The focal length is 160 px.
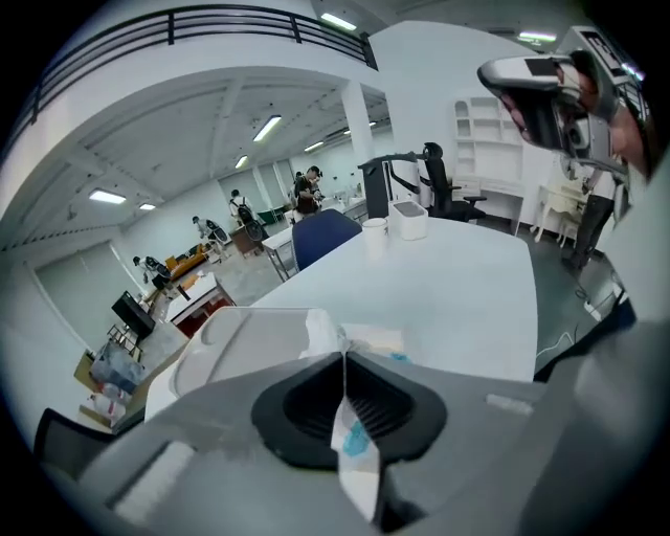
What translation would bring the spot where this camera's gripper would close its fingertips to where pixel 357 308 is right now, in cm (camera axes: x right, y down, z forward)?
(3.1, 2.6, 23.9)

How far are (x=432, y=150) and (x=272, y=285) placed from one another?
2.654 metres

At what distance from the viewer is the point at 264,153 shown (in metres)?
4.169

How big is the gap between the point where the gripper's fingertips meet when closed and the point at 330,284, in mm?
335

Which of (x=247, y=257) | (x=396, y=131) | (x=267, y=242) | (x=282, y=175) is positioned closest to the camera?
(x=267, y=242)

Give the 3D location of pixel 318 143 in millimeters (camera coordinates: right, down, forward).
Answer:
(-765, -4663, 4734)

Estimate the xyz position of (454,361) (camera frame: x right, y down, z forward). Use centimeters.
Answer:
(18.6, 14.4, 20.3)

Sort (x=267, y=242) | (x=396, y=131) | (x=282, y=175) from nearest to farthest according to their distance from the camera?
(x=267, y=242) → (x=396, y=131) → (x=282, y=175)

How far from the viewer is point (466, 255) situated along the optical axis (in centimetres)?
38.6

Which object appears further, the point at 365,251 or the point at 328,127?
the point at 328,127

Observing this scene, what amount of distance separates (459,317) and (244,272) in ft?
11.578

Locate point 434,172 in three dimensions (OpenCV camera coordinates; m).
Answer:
(0.892, -0.950, 1.204)

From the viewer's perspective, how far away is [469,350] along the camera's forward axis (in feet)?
0.678

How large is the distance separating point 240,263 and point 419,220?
4044 millimetres

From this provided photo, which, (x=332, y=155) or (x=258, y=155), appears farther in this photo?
(x=332, y=155)

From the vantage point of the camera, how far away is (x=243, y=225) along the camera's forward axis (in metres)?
3.316

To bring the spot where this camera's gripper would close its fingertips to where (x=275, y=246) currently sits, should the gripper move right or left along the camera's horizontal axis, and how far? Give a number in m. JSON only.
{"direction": "left", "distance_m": 0.688}

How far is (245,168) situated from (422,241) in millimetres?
6641

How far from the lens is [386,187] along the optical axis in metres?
1.732

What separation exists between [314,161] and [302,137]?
70.21 inches

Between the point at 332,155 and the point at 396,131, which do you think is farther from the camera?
the point at 332,155

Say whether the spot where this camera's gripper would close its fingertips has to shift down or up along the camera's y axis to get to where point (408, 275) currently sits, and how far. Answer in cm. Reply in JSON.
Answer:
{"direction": "up", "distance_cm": 4.6}

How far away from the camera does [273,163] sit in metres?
4.996

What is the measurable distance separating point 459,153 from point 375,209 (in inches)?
66.00

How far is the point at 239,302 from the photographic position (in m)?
2.209

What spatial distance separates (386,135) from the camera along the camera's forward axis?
3.988 meters

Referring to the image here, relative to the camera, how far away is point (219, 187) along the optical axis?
430.9 centimetres
